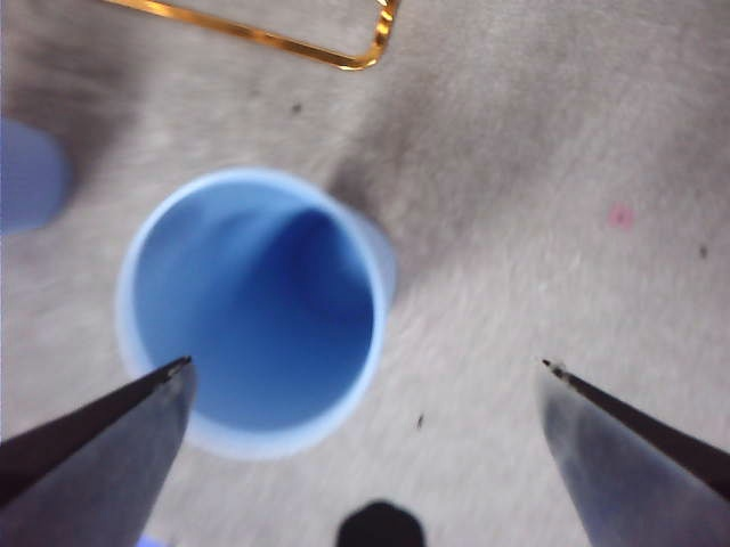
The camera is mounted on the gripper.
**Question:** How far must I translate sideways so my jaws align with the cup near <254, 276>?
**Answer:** About 0.053 m left.

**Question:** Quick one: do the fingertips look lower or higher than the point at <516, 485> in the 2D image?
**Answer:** In the 2D image, the fingertips appear higher than the point at <516, 485>.

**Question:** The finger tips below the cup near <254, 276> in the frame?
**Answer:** Yes.

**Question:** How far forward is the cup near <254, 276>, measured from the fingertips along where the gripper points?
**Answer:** 0.105 m or so.

